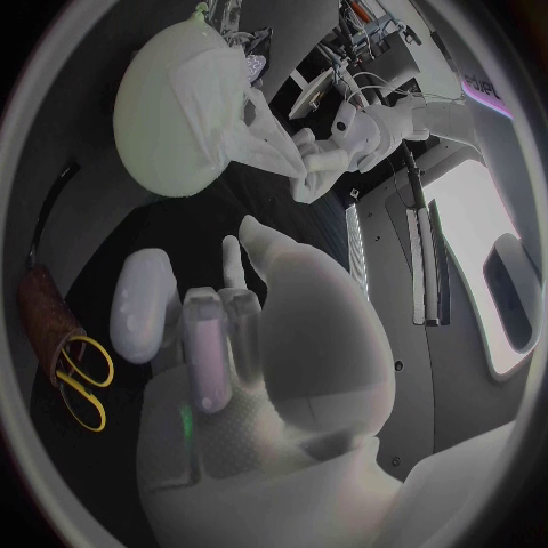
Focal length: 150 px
measured depth of the spot at <340, 214>: 2.35 meters
measured depth of the spot at <386, 207>: 1.78 meters
measured depth of the spot at <319, 212>: 1.72 meters
measured depth of the spot at <373, 214>: 1.97 meters
measured depth of the spot at <359, 208>: 2.38 meters
